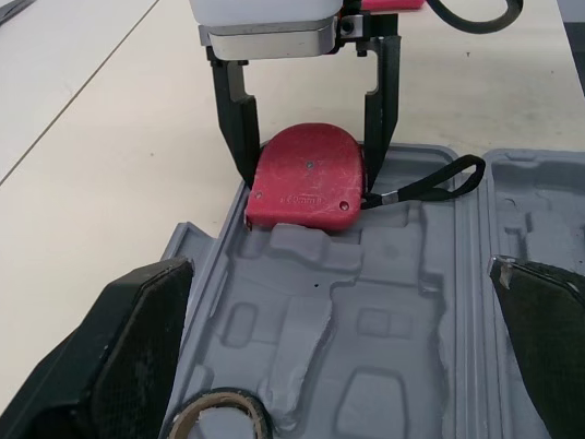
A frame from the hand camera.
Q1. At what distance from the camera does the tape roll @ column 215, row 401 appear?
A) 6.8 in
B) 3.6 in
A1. A

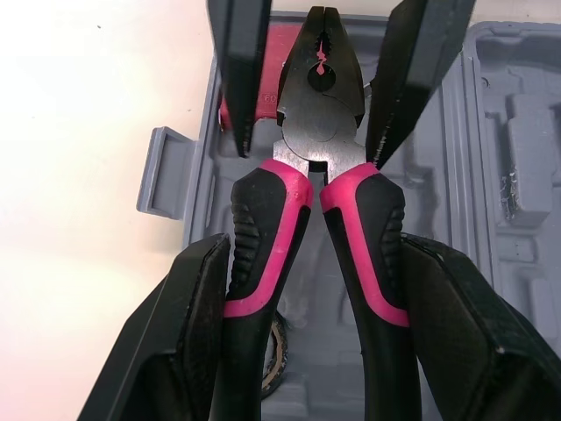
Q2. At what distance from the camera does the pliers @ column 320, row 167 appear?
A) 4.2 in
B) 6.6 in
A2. A

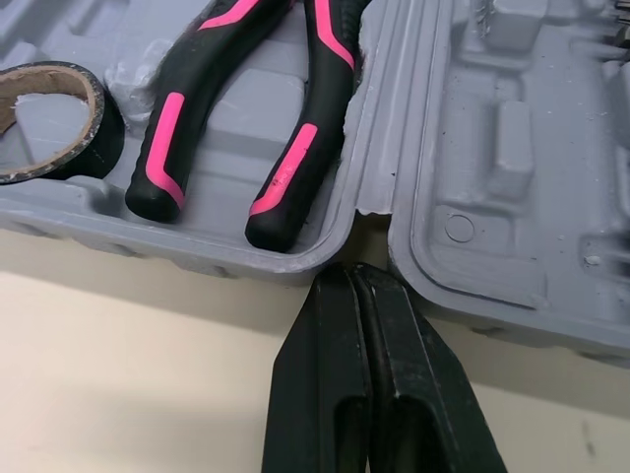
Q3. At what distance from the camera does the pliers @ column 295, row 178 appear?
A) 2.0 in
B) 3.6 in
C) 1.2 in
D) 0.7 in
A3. B

